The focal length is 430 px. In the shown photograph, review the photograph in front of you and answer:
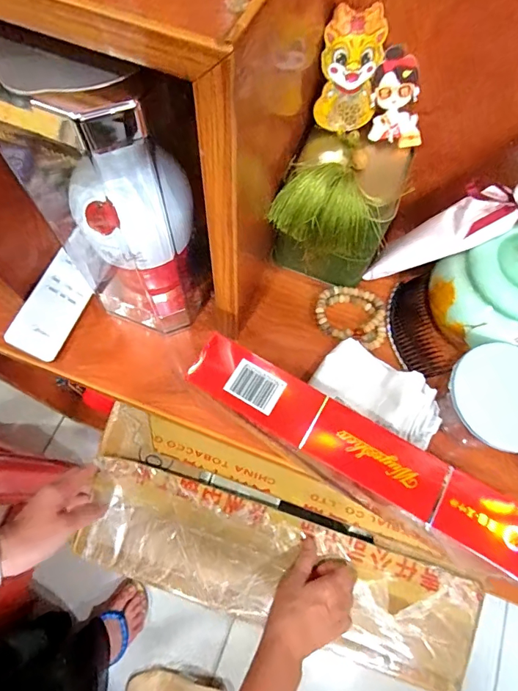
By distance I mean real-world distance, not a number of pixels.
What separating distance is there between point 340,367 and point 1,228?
0.339 m

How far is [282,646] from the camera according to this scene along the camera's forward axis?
1.259ft

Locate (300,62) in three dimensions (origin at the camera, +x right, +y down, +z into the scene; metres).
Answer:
(0.033, -0.226, 0.343)

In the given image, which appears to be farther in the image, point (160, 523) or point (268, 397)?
point (160, 523)

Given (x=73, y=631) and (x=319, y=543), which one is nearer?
(x=319, y=543)

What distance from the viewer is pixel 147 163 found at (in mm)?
299

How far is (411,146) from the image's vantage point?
37.9cm

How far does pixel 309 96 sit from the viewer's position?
361 mm

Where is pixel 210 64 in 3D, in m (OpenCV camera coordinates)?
(-0.020, -0.118, 0.180)

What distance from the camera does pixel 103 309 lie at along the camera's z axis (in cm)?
45.1

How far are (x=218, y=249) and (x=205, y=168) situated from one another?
73mm

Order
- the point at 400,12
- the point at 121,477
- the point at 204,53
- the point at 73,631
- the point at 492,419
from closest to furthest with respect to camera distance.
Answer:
the point at 204,53
the point at 400,12
the point at 492,419
the point at 121,477
the point at 73,631

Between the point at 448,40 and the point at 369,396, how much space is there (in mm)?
295

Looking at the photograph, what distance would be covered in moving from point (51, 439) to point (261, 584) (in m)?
0.820

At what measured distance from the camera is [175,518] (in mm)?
496

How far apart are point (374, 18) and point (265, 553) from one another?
1.682 ft

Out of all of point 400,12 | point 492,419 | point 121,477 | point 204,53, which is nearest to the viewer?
point 204,53

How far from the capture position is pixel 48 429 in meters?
1.106

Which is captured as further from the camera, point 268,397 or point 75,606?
point 75,606

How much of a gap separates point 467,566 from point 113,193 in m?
0.501

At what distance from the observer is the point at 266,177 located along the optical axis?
0.416 m

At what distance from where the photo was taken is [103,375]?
0.429 meters

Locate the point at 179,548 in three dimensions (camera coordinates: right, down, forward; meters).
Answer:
(-0.092, 0.234, 0.495)
